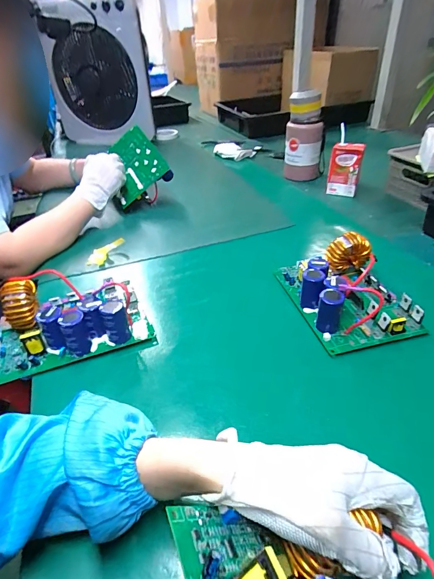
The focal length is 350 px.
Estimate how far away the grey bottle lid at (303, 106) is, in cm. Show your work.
Endpoints: (305, 90), (305, 123)
True size: about 7.9 cm
Apparent size = 123 - 90 = 33 px
Distance = focal length * true size / apparent size = 350 * 7.9 / 33 = 83.8 cm
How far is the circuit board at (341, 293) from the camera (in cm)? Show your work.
Endpoints: (338, 236), (409, 339)
True size: about 17.5 cm
Apparent size = sqrt((409 - 338)^2 + (339 - 236)^2) = 125 px
Distance = focal length * true size / apparent size = 350 * 17.5 / 125 = 49.0 cm
